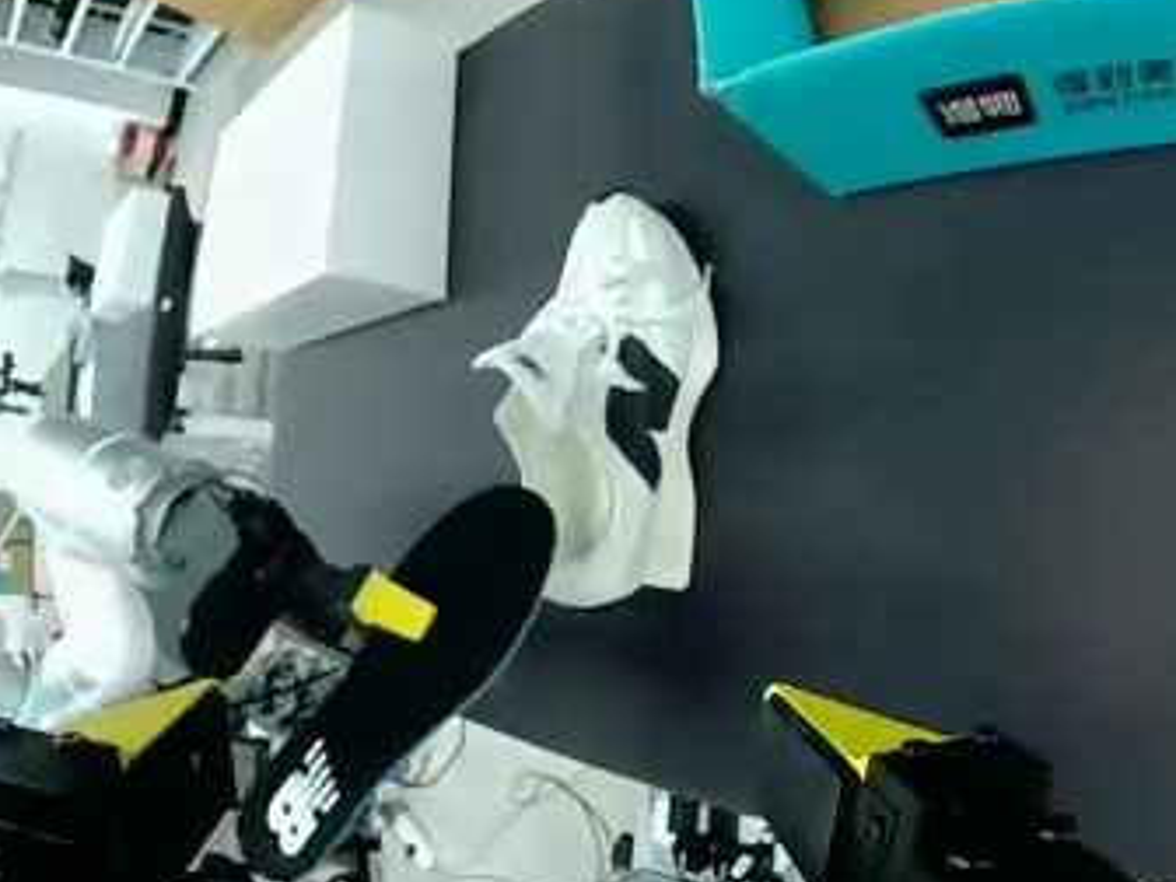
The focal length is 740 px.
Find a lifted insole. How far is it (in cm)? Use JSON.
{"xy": [393, 680], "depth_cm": 36.7}
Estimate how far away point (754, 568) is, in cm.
45.8
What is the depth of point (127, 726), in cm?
8.6
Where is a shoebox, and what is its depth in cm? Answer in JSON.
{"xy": [1055, 71], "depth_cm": 23.6}
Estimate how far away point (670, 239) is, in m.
0.49
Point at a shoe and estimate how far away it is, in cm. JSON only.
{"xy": [600, 386], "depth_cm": 46.2}
